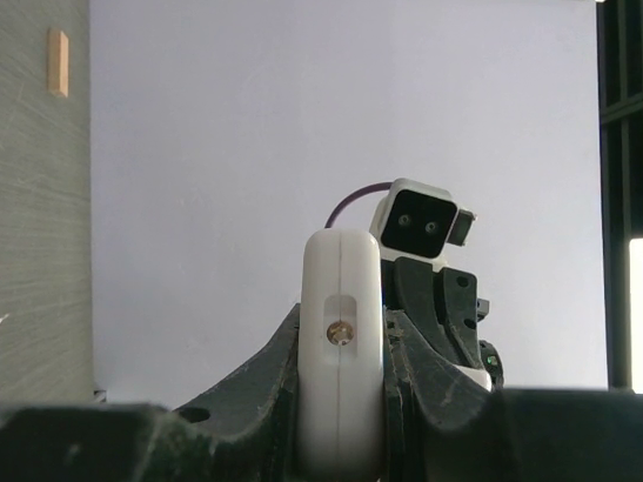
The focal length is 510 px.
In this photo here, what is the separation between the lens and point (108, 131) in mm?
834

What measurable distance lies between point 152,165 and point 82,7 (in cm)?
24.3

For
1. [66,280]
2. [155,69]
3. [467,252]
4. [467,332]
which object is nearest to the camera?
[467,332]

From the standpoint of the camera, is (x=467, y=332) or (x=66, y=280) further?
(x=66, y=280)

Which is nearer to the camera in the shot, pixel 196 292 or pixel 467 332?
pixel 467 332

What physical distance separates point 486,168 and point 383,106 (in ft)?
0.723

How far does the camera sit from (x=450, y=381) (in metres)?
0.085

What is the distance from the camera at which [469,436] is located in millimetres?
42

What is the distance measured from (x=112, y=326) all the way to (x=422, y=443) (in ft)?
2.767

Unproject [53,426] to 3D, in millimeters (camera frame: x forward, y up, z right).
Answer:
(34, -12, -17)

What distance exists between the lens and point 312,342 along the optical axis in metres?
0.101

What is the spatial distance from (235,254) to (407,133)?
36.7cm

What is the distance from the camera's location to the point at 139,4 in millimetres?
848

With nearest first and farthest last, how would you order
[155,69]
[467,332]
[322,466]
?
[322,466], [467,332], [155,69]

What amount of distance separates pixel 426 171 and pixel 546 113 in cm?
26.7

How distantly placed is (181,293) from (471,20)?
0.707 metres

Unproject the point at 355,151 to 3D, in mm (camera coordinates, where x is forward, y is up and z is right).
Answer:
(887, 156, 61)

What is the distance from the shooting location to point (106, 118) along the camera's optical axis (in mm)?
834

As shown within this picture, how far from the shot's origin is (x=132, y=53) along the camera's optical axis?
0.843 meters

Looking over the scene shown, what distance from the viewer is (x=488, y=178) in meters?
0.918

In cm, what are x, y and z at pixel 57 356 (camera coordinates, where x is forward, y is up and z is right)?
(64.8, -14.4, -32.6)

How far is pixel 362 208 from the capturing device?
0.886m
